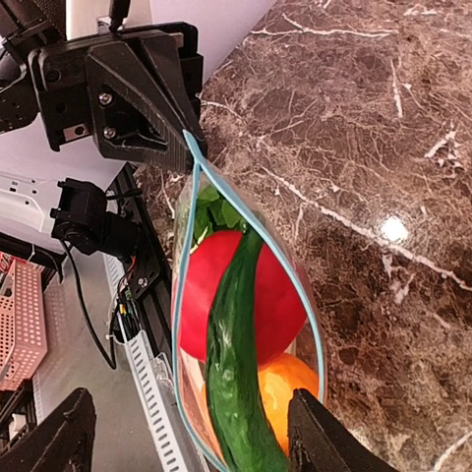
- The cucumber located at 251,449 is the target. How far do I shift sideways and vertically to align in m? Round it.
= right: 0.03; down: 0.05
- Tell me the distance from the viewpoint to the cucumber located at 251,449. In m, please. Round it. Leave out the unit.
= 0.12
